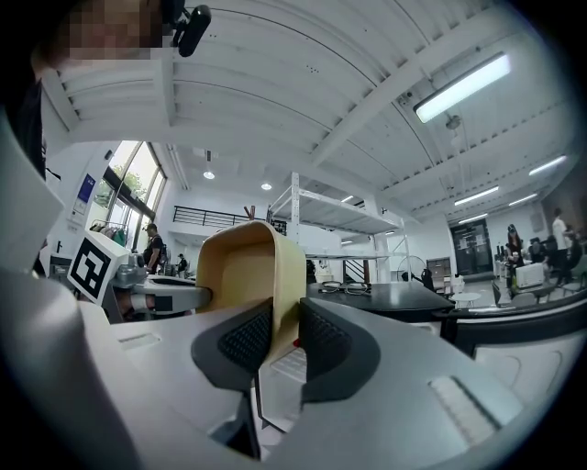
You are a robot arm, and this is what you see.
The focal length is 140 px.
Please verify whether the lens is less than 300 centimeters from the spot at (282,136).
Yes.
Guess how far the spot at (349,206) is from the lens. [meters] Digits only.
1.230
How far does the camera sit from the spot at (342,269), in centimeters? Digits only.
402.1
